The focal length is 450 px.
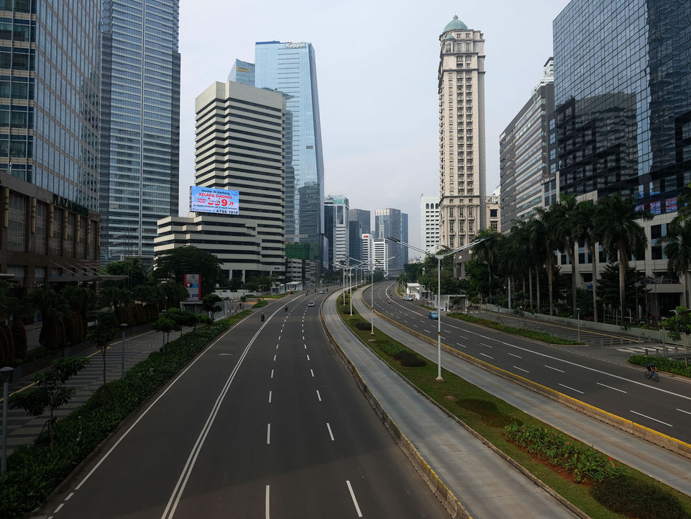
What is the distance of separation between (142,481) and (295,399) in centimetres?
1268

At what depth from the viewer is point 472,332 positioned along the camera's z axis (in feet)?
212

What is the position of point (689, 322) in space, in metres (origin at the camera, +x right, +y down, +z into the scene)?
(30.58, 5.62, 38.76)

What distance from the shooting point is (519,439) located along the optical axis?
19087 mm

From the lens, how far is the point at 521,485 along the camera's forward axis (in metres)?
15.6

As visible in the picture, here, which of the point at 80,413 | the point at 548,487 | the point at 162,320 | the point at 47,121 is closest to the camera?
the point at 548,487

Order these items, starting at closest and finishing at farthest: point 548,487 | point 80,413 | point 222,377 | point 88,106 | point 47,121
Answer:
point 548,487
point 80,413
point 222,377
point 47,121
point 88,106

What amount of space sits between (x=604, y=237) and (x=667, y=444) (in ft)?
145

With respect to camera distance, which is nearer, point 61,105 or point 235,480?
point 235,480

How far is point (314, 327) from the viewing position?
71169 millimetres

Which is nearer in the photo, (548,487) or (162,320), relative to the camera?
(548,487)

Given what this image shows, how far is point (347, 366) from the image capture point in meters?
39.5

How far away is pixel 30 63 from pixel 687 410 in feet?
256

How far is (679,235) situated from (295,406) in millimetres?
54096

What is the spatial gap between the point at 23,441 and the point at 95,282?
64.3 m

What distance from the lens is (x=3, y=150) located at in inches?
2281

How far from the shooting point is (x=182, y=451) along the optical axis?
777 inches

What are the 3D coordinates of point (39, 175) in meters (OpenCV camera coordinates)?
(-40.76, -11.23, 60.82)

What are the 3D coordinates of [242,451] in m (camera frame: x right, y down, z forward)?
(-4.47, 8.37, 19.60)

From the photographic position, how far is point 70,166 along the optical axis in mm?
71906

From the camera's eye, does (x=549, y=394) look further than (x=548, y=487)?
Yes

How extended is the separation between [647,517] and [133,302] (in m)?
60.8

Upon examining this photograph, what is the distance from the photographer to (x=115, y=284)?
203 feet
